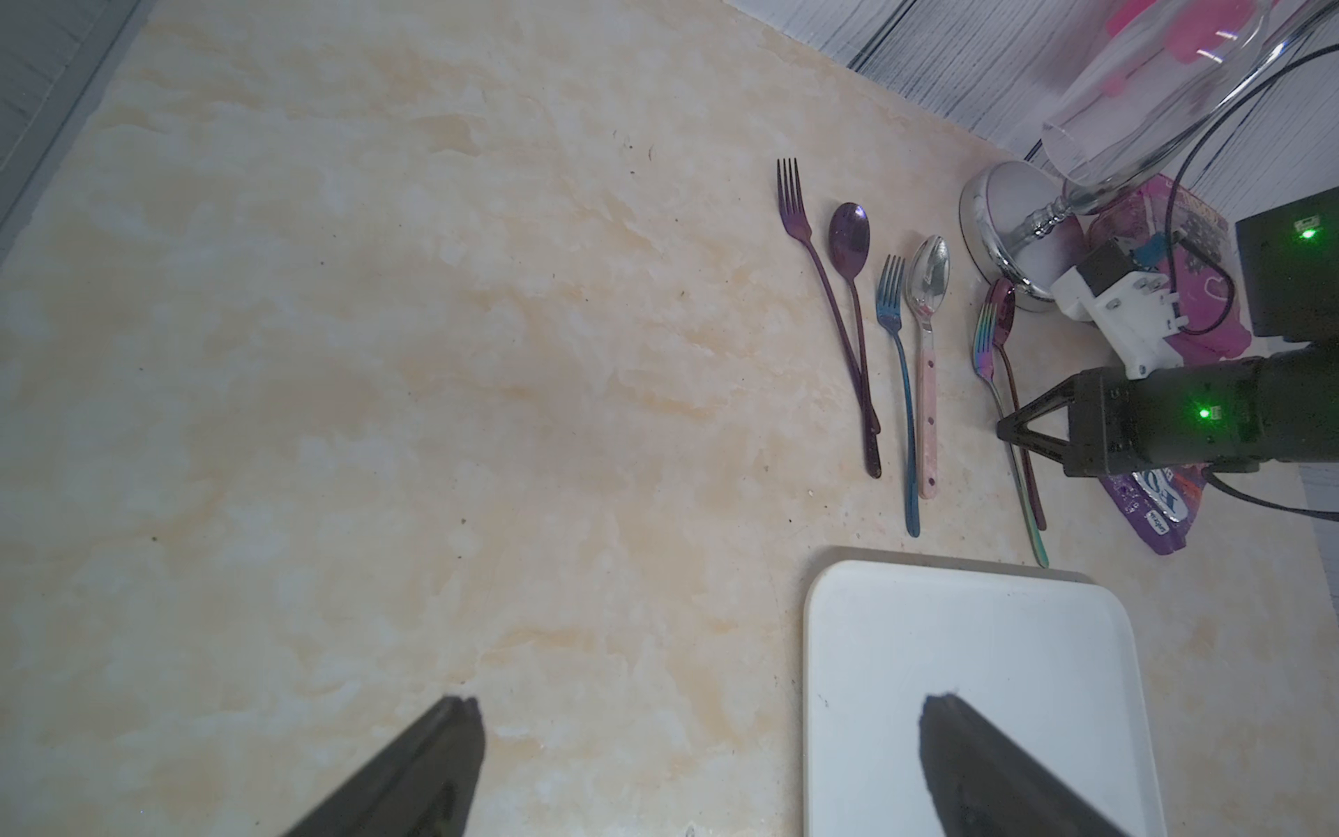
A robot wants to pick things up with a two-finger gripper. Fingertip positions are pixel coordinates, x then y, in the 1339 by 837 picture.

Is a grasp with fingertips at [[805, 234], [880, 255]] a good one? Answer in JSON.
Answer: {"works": true}

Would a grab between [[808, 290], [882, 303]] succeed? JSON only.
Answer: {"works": false, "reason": "misses"}

